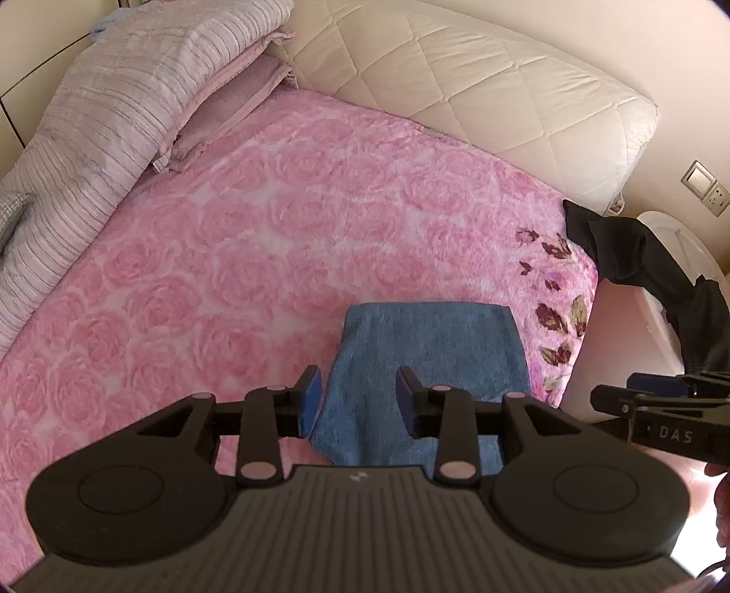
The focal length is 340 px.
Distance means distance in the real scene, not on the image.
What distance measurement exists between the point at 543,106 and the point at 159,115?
0.76m

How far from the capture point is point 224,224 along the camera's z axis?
58.7 cm

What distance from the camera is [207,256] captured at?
552mm

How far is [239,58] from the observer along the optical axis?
625mm

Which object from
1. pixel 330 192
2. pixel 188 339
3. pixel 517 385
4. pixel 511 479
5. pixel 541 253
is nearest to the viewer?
pixel 511 479

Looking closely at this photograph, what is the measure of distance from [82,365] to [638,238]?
3.454 ft

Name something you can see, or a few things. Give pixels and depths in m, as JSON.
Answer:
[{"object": "folded blue garment", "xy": [429, 361], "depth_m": 0.398}, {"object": "pink rose blanket", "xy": [256, 256], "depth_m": 0.554}, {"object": "cream quilted headboard", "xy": [479, 91], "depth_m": 0.592}]

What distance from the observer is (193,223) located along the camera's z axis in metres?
0.59

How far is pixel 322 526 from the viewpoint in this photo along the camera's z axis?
47 millimetres

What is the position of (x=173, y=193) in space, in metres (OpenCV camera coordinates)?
(-0.391, -0.210, 0.627)

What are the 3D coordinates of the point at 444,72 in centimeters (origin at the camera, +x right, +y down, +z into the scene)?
(18.0, -46.7, 60.4)

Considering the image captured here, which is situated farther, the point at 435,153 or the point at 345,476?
the point at 435,153

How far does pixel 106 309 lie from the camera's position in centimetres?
49.1

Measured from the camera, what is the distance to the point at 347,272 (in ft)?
1.76

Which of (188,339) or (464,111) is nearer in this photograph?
(188,339)

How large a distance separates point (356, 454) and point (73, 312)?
0.57 meters

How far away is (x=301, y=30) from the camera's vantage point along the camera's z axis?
68.2cm

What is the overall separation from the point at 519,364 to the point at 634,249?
0.41m
